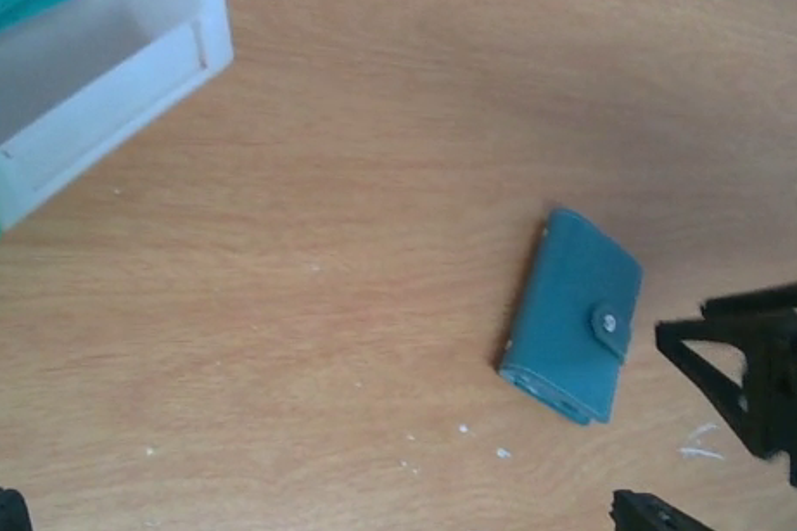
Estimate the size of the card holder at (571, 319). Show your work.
Actual span ≈ 11.0 cm
Opposite edges: (549, 405), (601, 231)
Span in pixels = √((601 − 549)² + (405 − 231)²) = 182 px
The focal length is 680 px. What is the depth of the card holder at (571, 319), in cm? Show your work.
Distance = focal length × actual span ÷ span in pixels = 680 × 11.0 ÷ 182 = 41.1 cm
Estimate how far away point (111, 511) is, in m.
0.27
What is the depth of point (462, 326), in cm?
36.5
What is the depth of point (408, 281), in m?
0.35
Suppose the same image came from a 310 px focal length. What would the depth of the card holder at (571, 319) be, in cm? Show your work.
Distance = focal length × actual span ÷ span in pixels = 310 × 11.0 ÷ 182 = 18.7 cm
